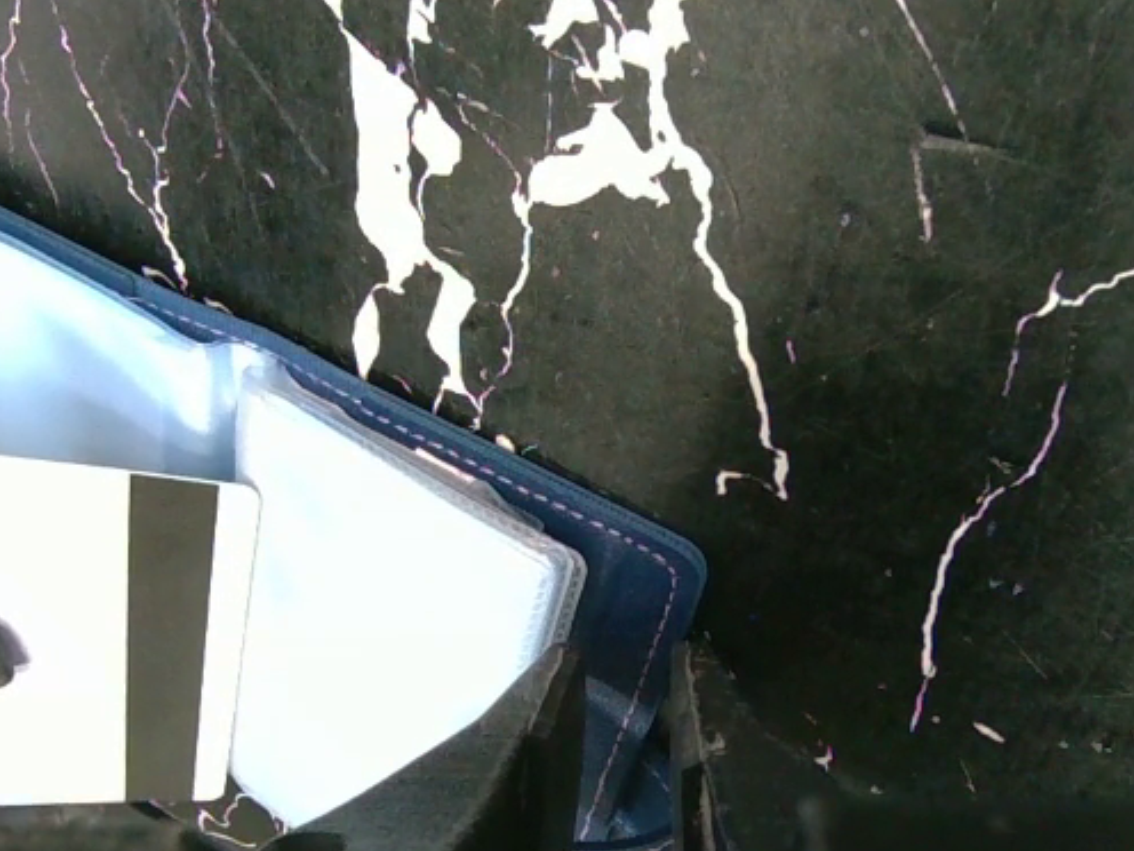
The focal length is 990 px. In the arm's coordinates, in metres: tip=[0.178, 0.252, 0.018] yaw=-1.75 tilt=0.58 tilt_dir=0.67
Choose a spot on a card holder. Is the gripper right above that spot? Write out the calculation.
Card holder: at (156, 360)
Spot straight below the gripper: (630, 655)
Offset right in the image ≈ -0.078 m
Offset up in the image ≈ 0.038 m
Image right, in the arm's axes = (cos(yaw), sin(yaw)) = (cos(-1.75), sin(-1.75)) = (-0.178, -0.984)
Image up, in the arm's axes = (-sin(yaw), cos(yaw)) = (0.984, -0.178)
Move = offset right * image right + offset up * image up = -0.078 * (-0.178, -0.984) + 0.038 * (0.984, -0.178) = (0.051, 0.070) m
New position = tip + move = (0.178, 0.252) + (0.051, 0.070) = (0.229, 0.322) m
Length of the move = sqrt(0.051^2 + 0.070^2) = 0.087 m
Lined up (within 0.02 m)? 0.087 >= 0.02, so no
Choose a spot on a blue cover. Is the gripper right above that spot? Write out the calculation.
Blue cover: at (641, 561)
Spot straight below the gripper: (630, 655)
Offset right in the image ≈ 0.002 m
Offset up in the image ≈ 0.017 m
Image right, in the arm's axes = (cos(yaw), sin(yaw)) = (cos(-1.75), sin(-1.75)) = (-0.178, -0.984)
Image up, in the arm's axes = (-sin(yaw), cos(yaw)) = (0.984, -0.178)
Move = offset right * image right + offset up * image up = 0.002 * (-0.178, -0.984) + 0.017 * (0.984, -0.178) = (0.016, -0.005) m
New position = tip + move = (0.178, 0.252) + (0.016, -0.005) = (0.194, 0.247) m
Length of the move = sqrt(0.016^2 + (-0.005)^2) = 0.017 m
Lined up (within 0.02 m)? 0.017 < 0.02, so yes
